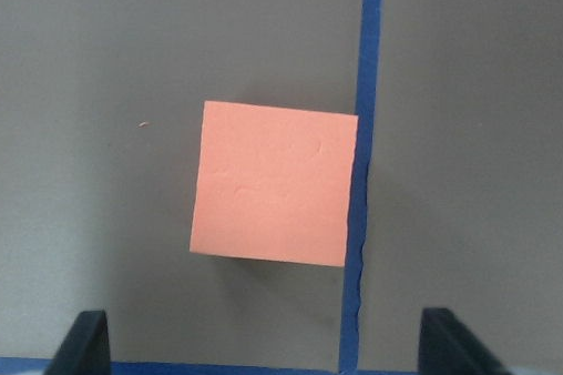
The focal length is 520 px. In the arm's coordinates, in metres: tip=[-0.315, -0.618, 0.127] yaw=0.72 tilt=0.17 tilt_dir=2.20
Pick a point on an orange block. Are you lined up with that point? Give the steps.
Orange block: at (274, 182)
Spot straight below the gripper: (249, 265)
Gap right in the picture: about 0.007 m
Gap up in the picture: about 0.043 m
Picture right, in the arm's axes = (cos(yaw), sin(yaw)) = (cos(0.72), sin(0.72)) = (0.752, 0.659)
Picture up, in the arm's axes = (-sin(yaw), cos(yaw)) = (-0.659, 0.752)
Move = gap right * picture right + gap up * picture up = 0.007 * (0.752, 0.659) + 0.043 * (-0.659, 0.752) = (-0.023, 0.037) m
New position = tip + move = (-0.315, -0.618) + (-0.023, 0.037) = (-0.338, -0.581) m
Distance to move = sqrt((-0.023)^2 + 0.037^2) = 0.044 m
Lined up (within 0.02 m)? 0.044 >= 0.02, so no
